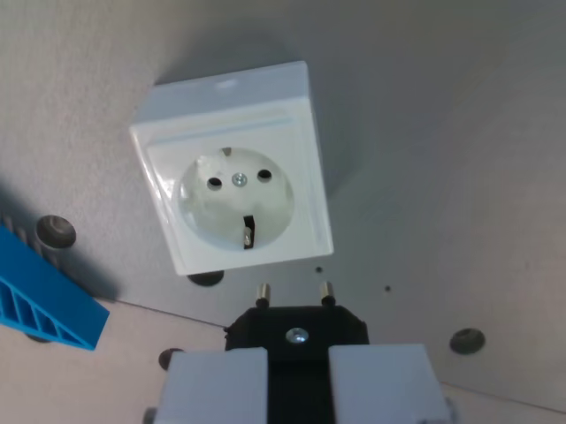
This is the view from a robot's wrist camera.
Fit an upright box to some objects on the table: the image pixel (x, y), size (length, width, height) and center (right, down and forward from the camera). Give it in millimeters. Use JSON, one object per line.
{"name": "white power socket", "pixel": [231, 163], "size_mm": [60, 58, 50], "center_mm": [-15, -19, 207]}

